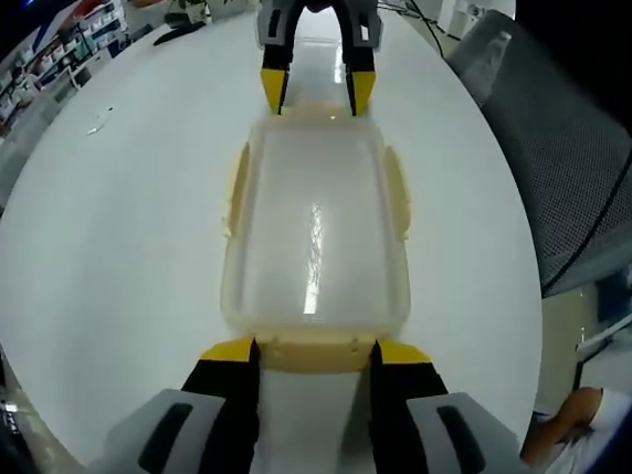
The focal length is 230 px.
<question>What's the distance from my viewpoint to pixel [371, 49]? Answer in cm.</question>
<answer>13.7</answer>
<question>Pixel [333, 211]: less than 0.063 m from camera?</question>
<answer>No.</answer>
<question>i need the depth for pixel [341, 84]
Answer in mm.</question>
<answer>222</answer>
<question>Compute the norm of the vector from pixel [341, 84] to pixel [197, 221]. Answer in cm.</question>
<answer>20.9</answer>
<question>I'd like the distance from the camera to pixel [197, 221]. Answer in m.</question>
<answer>0.152</answer>
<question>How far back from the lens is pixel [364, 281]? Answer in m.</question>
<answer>0.134</answer>
